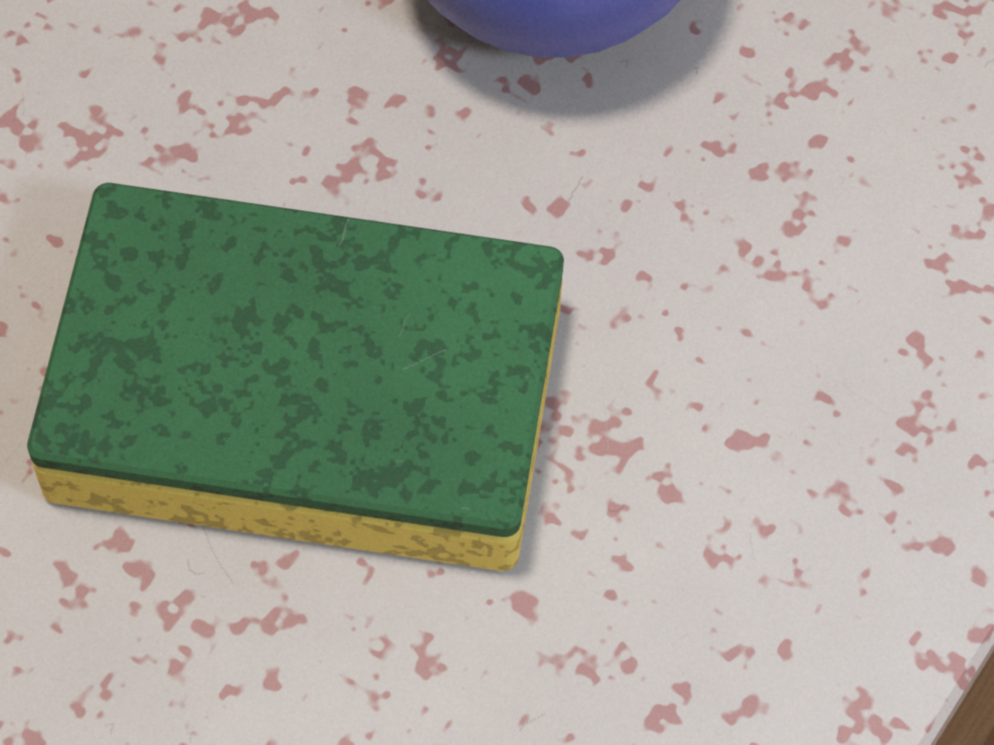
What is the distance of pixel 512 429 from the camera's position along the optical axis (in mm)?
516

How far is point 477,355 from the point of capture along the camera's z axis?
52.4cm

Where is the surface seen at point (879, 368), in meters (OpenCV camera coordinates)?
(0.080, -0.001, 0.551)

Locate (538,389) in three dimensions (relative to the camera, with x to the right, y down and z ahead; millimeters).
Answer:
(8, 3, 521)

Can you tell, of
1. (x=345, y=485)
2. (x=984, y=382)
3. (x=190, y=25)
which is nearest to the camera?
(x=345, y=485)

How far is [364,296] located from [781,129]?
0.354 ft

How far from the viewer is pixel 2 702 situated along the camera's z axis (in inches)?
20.27

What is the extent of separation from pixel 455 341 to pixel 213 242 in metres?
0.054

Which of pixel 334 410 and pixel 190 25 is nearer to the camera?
pixel 334 410

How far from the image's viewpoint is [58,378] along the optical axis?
0.520m

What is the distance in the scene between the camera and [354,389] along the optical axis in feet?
1.705

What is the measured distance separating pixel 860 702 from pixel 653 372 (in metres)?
0.082

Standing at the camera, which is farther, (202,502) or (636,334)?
(636,334)

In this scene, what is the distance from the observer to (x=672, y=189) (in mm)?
570

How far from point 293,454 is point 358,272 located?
0.139 ft

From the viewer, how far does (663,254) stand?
56.2cm

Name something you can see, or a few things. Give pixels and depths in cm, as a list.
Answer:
- sponge (300, 376): 52.1 cm

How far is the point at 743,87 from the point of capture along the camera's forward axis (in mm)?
582
